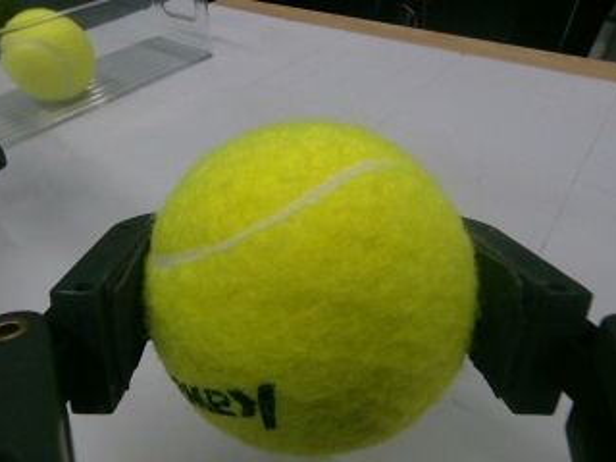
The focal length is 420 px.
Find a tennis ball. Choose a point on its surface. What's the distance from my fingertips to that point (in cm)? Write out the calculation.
Where the fingertips would meet: pixel (297, 255), depth ≈ 11.2 cm
Tennis ball: pixel (45, 49), depth ≈ 28.8 cm
Forward = object depth - fingertip depth = 28.8 - 11.2 = 17.6 cm
Right of the fingertips ≈ -16.1 cm
Down from the fingertips ≈ -13.2 cm
Distance = sqrt(forward^2 + right^2 + down^2) = sqrt(17.6^2 + (-16.1)^2 + (-13.2)^2) = 27.3 cm
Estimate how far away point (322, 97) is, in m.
0.327
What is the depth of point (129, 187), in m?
0.253
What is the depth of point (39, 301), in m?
0.192
